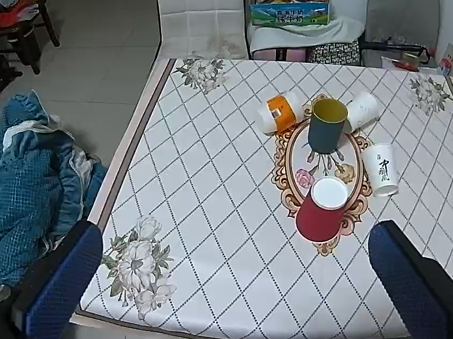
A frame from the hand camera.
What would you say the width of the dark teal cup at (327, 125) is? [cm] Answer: My estimate is 7.5 cm.
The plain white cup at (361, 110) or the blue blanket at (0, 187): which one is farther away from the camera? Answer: The blue blanket, by depth.
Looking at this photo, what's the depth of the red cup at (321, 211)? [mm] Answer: Close to 523 mm.
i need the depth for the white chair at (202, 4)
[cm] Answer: The camera is 152.2 cm from the white chair at (202, 4).
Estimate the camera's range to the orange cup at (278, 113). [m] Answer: 0.729 m from the camera.
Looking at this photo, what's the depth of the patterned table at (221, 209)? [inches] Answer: Close to 25.3 in.
